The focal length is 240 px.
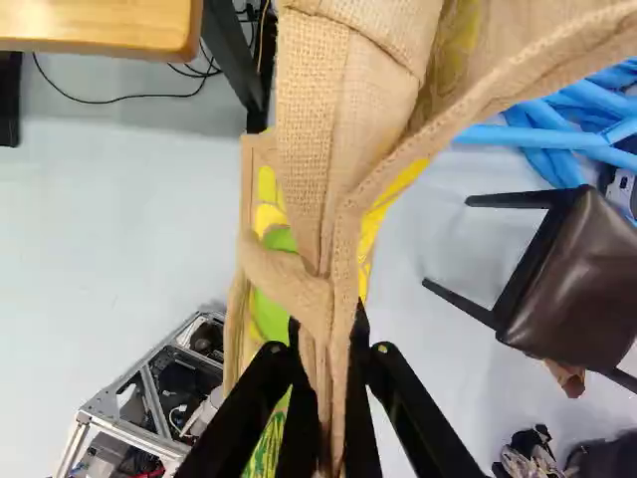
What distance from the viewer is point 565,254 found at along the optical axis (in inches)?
22.19

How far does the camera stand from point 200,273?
929 mm

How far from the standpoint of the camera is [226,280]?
94.4cm

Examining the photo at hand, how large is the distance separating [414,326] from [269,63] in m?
1.154

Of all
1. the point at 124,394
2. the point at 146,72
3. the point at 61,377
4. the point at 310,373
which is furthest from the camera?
the point at 61,377

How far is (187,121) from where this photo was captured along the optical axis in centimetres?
85.4

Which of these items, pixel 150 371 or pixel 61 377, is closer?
pixel 150 371

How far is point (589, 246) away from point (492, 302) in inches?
21.98

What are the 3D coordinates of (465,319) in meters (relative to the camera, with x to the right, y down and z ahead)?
(0.609, 0.313, 1.055)

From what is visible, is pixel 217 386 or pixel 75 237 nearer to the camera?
pixel 217 386

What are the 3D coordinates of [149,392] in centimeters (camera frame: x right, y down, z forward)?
(-36.6, 29.6, 48.1)

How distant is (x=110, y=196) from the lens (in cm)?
86.4

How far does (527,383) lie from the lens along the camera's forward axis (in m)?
1.136

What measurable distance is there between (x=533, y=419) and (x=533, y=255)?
1145 millimetres

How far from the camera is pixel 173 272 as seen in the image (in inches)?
36.19

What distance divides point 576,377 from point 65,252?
6.307 ft

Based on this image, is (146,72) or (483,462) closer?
(146,72)

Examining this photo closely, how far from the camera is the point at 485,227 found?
100.5 centimetres

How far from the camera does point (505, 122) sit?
3.097ft

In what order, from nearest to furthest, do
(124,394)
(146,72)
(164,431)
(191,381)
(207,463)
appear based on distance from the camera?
(207,463), (164,431), (124,394), (191,381), (146,72)

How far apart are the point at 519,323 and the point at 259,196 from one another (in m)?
0.676

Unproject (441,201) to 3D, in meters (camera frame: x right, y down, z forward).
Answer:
(0.463, -0.191, 0.973)

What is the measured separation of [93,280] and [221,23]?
101.0cm
